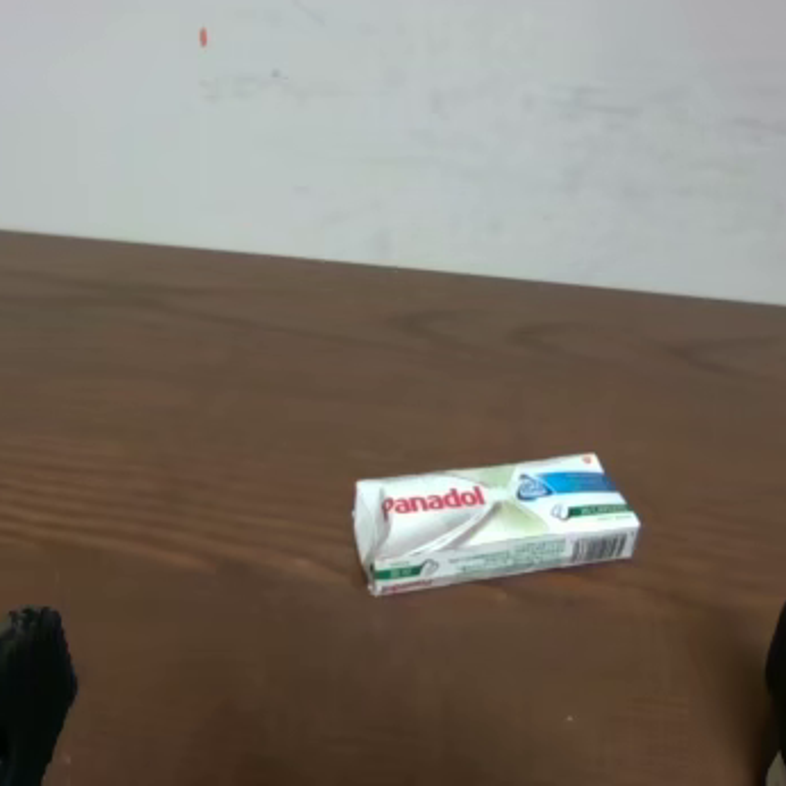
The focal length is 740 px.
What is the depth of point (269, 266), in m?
0.606
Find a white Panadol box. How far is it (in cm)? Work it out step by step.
Pixel: (475, 523)
Edges: (358, 539), (623, 499)
Span in the image = √((623 - 358)² + (539 - 499)²) = 268 px
True span ≈ 12.1 cm
Distance from the camera = focal length · true span / span in the image = 740 · 12.1 / 268 = 33.4 cm
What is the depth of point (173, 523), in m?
0.347
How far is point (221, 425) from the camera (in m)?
0.418
